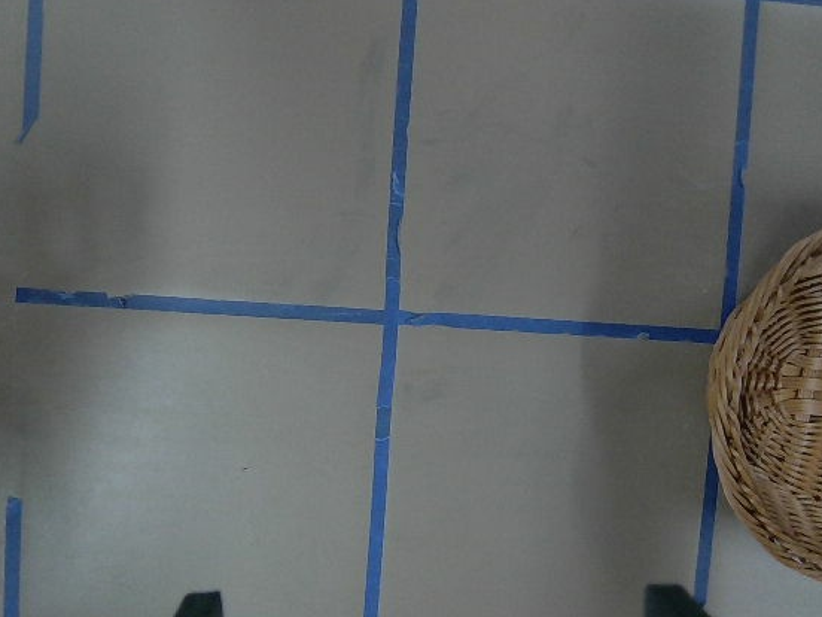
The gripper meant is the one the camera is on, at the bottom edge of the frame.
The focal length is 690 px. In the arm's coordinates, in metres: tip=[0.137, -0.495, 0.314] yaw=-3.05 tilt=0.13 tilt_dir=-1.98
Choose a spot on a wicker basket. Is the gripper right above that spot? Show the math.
Wicker basket: at (781, 365)
Going straight down, the gripper lands at: (370, 438)
Gap right in the image ≈ 0.283 m
Gap up in the image ≈ 0.043 m
Image right, in the arm's axes = (cos(yaw), sin(yaw)) = (cos(-3.05), sin(-3.05)) = (-0.996, -0.091)
Image up, in the arm's axes = (-sin(yaw), cos(yaw)) = (0.091, -0.996)
Move = gap right · image right + gap up · image up = 0.283 · (-0.996, -0.091) + 0.043 · (0.091, -0.996) = (-0.278, -0.069) m
New position = tip + move = (0.137, -0.495) + (-0.278, -0.069) = (-0.141, -0.564) m
Length of the move = √((-0.278)² + (-0.069)²) = 0.286 m
Lined up (within 0.02 m)? 0.286 ≥ 0.02, so no
